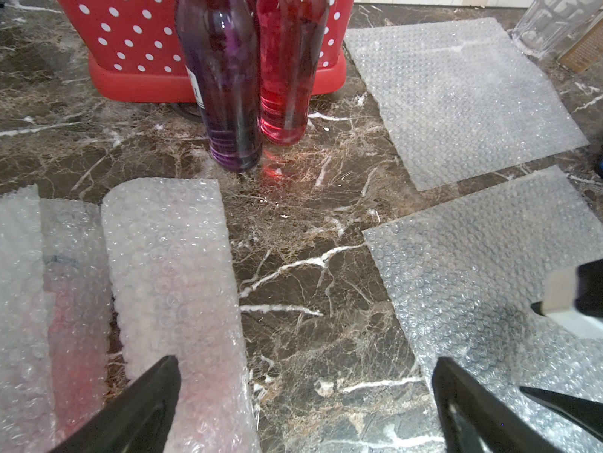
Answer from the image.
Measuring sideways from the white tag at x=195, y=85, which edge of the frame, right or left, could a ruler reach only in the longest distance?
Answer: right
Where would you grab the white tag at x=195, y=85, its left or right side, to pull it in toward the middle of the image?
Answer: right
